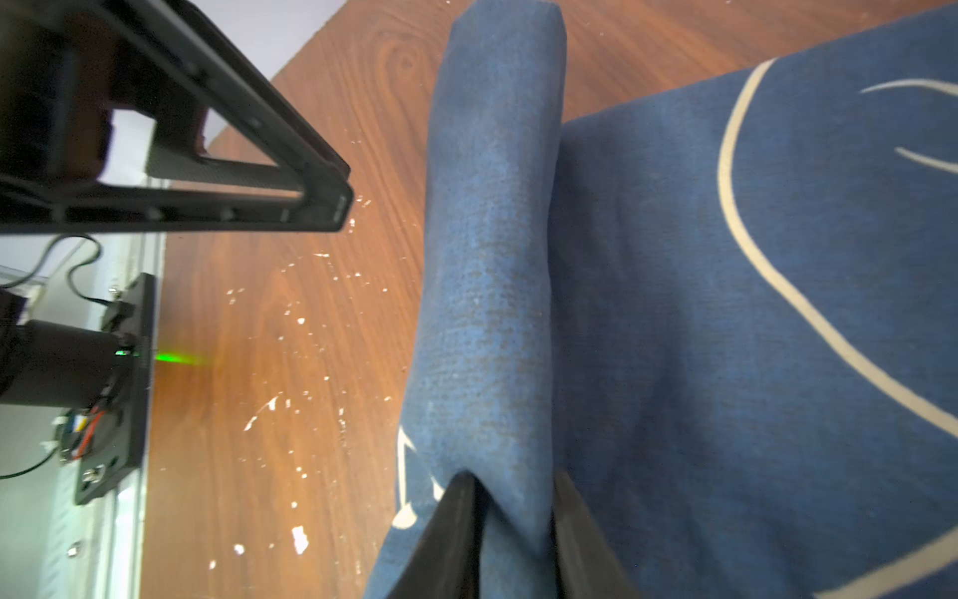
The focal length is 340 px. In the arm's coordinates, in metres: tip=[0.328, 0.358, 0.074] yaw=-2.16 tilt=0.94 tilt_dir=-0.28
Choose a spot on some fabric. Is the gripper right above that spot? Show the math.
Fabric: pixel (690, 310)
Going straight down, the gripper lands at: (531, 482)
Gap right in the picture ≈ 0.067 m
Gap up in the picture ≈ 0.057 m
Picture right, in the arm's axes = (cos(yaw), sin(yaw)) = (cos(-2.16), sin(-2.16)) = (-0.556, -0.831)
Picture up, in the arm's axes = (-sin(yaw), cos(yaw)) = (0.831, -0.556)
Move = gap right × picture right + gap up × picture up = 0.067 × (-0.556, -0.831) + 0.057 × (0.831, -0.556) = (0.010, -0.087) m
New position = tip + move = (0.328, 0.358) + (0.010, -0.087) = (0.338, 0.271) m
Length of the move = √(0.010² + (-0.087)²) = 0.088 m
Lined up (within 0.02 m)? 0.088 ≥ 0.02, so no
